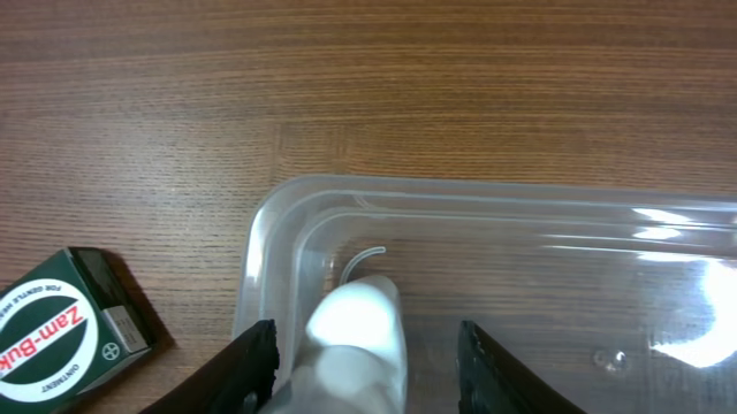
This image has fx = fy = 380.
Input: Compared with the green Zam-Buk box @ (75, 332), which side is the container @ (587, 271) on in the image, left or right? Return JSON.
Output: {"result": "right"}
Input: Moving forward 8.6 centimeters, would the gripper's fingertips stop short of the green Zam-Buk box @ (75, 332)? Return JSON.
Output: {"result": false}
